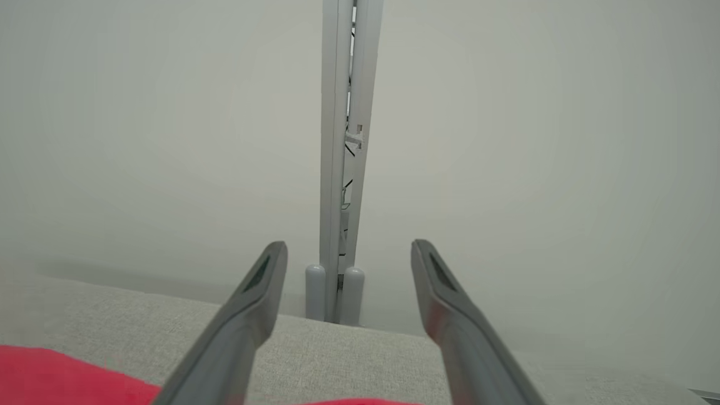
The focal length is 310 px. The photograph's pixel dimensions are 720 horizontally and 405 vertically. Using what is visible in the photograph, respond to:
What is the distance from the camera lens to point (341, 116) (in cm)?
42.9

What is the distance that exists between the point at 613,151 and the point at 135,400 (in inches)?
21.91

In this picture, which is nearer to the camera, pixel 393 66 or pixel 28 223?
pixel 393 66

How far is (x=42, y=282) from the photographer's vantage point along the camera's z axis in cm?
30.3

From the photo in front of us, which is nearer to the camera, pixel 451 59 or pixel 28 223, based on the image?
pixel 451 59

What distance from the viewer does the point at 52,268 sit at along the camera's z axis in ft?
2.059

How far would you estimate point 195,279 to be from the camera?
0.597 m

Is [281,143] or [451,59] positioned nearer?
[451,59]

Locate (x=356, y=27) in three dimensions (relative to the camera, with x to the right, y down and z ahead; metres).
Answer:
(-0.004, -0.214, 0.376)

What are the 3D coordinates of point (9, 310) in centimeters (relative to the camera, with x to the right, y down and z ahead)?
(-33.0, 10.2, 26.0)

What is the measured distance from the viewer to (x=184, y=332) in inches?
10.90

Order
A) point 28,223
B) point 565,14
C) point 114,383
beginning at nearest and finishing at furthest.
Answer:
point 114,383, point 565,14, point 28,223

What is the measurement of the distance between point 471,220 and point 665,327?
37.9 cm

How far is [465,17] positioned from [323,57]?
17.3 centimetres

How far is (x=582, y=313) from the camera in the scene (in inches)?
20.63

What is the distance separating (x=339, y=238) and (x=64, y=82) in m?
0.498

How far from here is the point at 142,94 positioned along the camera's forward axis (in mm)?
436

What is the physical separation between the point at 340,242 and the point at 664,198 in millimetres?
459

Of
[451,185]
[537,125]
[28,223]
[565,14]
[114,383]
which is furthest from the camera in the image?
[28,223]

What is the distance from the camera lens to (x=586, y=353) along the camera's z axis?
0.565 metres

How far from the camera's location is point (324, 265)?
0.557 meters

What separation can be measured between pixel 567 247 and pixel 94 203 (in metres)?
0.804

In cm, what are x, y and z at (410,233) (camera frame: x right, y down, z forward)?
(7.9, 4.9, 50.2)
